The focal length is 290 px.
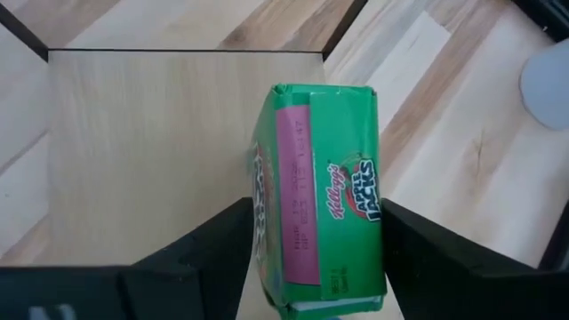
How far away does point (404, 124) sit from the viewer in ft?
0.981

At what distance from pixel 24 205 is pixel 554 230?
1.654ft

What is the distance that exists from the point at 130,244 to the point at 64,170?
0.062 metres

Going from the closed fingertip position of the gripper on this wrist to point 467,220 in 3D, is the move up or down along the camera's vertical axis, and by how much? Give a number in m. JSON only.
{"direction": "down", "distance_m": 0.043}

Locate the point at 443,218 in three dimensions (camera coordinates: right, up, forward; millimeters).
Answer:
(159, -58, 291)

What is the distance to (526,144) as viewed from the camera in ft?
1.078

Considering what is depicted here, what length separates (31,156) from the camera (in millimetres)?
220

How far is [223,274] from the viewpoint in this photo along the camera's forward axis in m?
0.070

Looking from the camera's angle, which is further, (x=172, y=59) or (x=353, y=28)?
(x=353, y=28)

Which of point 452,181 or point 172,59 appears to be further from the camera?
point 452,181

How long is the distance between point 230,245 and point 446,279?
5.2cm

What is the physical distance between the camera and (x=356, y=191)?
83 millimetres

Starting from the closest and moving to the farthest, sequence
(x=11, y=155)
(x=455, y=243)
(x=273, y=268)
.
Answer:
(x=455, y=243), (x=273, y=268), (x=11, y=155)

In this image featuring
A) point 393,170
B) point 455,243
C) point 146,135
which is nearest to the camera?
point 455,243

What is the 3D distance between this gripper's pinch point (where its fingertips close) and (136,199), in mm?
131

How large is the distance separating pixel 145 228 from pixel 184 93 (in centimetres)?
9.4

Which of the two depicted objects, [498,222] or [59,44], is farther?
[498,222]

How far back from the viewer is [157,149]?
19.2 cm

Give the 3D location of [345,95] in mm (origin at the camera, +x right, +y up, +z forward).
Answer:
(18, 20, 86)

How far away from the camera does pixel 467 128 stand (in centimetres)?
31.6

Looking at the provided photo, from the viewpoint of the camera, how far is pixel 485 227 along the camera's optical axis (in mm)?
299

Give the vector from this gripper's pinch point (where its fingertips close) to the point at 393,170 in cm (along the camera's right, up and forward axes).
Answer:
(9.6, 0.9, 17.9)

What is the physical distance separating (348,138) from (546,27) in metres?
0.448

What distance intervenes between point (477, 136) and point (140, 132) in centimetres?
33.5

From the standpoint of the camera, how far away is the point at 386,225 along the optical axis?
0.300 ft

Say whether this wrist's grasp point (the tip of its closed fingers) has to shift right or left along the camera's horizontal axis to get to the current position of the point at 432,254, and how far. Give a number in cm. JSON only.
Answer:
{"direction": "right", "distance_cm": 2.5}

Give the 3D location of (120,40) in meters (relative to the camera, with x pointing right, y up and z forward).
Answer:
(-0.145, 0.105, 0.248)
